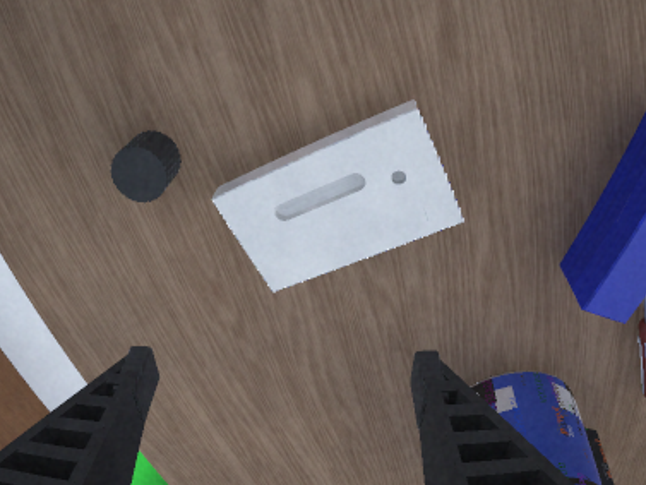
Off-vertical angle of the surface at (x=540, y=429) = 0°
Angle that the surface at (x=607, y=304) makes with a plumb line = 90°
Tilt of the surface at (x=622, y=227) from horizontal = 90°
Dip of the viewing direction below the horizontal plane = 58°
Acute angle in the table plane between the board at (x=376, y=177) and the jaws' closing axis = 27°
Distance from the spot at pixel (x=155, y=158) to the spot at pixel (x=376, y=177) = 8 cm
